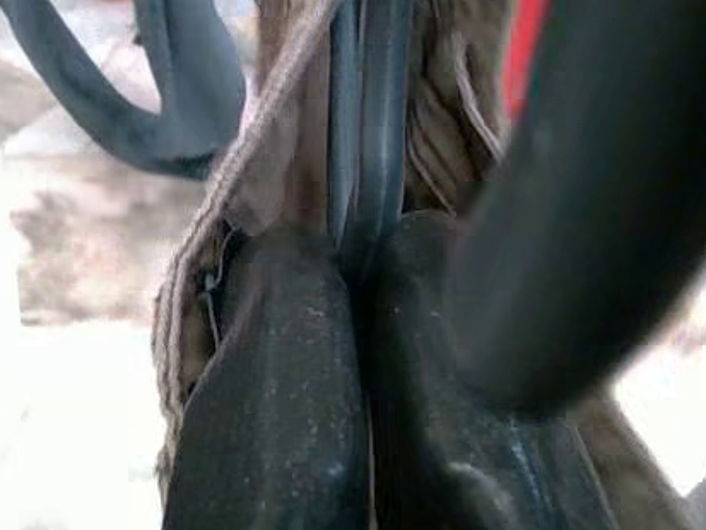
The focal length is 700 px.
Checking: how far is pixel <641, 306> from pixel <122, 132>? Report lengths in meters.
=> About 1.071 meters apart.
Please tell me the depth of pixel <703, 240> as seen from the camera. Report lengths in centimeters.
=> Depth: 6.9 centimeters.
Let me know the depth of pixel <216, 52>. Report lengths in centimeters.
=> Close to 79.6 centimeters.
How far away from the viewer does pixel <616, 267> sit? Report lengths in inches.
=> I'd estimate 2.8 inches.
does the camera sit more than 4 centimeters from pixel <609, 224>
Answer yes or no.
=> Yes.
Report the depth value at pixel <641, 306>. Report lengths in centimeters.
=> The depth is 7.3 centimeters.
